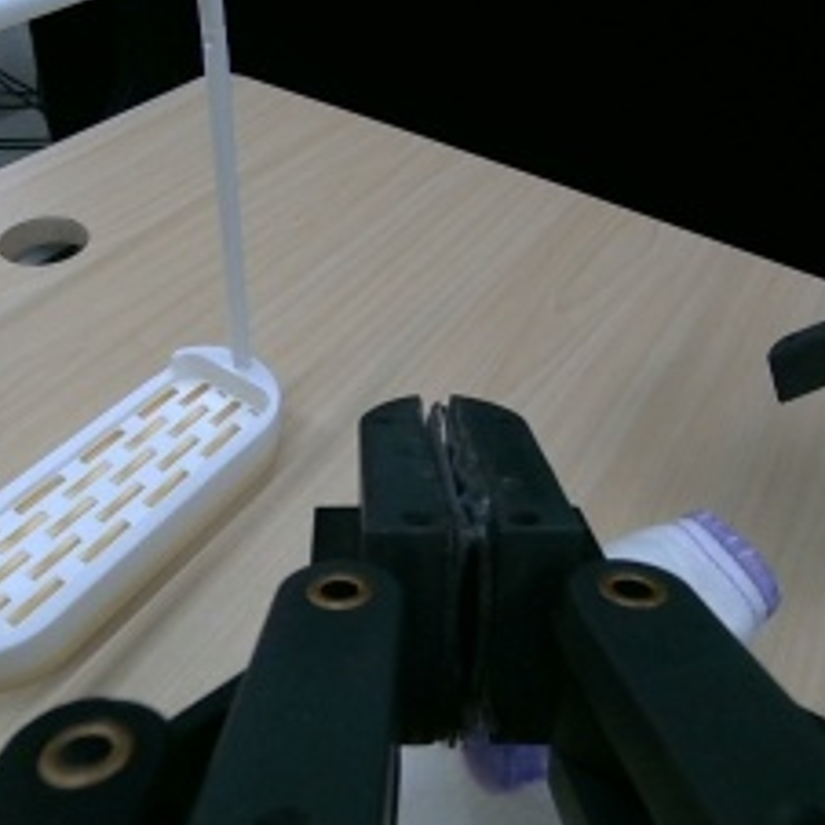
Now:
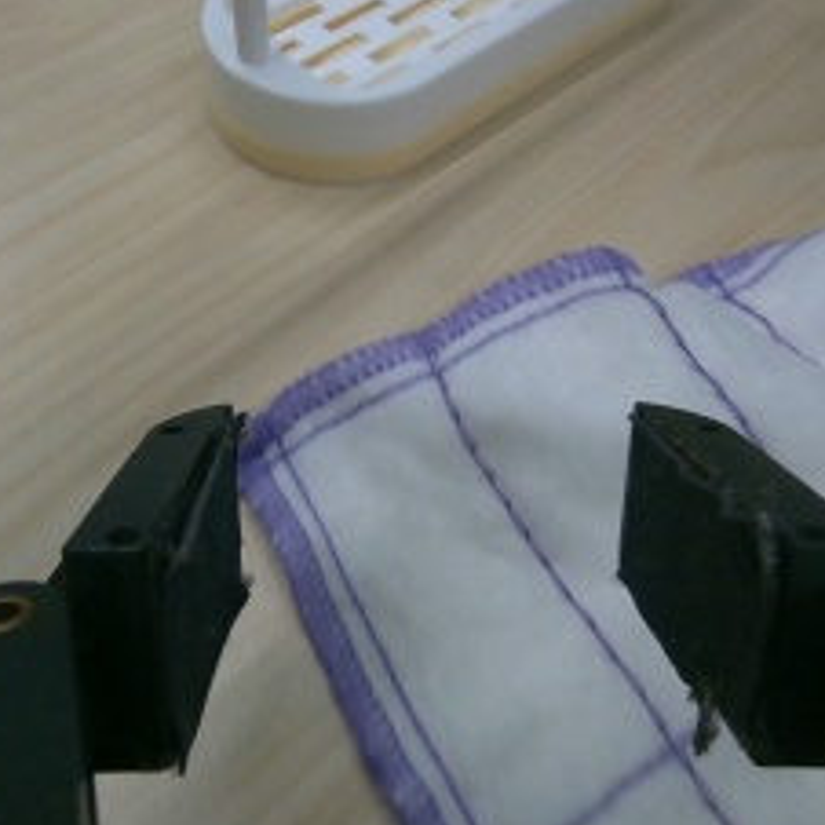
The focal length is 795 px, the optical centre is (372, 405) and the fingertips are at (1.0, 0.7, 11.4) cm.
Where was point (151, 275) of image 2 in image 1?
out of view
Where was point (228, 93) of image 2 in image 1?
out of view
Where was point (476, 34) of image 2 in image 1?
[119, 541]
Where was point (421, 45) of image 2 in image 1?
[73, 555]
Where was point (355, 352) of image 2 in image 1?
out of view
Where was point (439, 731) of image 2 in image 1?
out of view
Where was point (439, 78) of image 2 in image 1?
[86, 593]
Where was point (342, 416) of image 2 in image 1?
out of view
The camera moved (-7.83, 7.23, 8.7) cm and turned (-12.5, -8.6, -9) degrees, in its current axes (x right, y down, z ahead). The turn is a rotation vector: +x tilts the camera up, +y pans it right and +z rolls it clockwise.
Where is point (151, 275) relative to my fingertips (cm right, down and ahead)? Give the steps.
In image 1: out of view, so can't triangulate
Estimated depth ≈ 18.1 cm
Right of the camera = (x − centre x) × depth ÷ focal length = (151 − 372) × 18.1 ÷ 795 = -5.0 cm
Down from the camera = (y − centre y) × depth ÷ focal length = (275 − 405) × 18.1 ÷ 795 = -3.0 cm
From the fingertips = (right, down, depth) − fingertips = (-5.0, -3.0, 18.1) − (1.0, 0.7, 11.4) = (-6.0, -3.7, 6.7) cm
Is that point where the fingertips would close? no
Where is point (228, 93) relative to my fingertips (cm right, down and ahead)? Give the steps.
In image 1: out of view, so can't triangulate
Estimated depth ≈ 18.9 cm
Right of the camera = (x − centre x) × depth ÷ focal length = (228 − 372) × 18.9 ÷ 795 = -3.4 cm
Down from the camera = (y − centre y) × depth ÷ focal length = (93 − 405) × 18.9 ÷ 795 = -7.4 cm
From the fingertips = (right, down, depth) − fingertips = (-3.4, -7.4, 18.9) − (1.0, 0.7, 11.4) = (-4.4, -8.1, 7.5) cm
Is that point where the fingertips would close? no
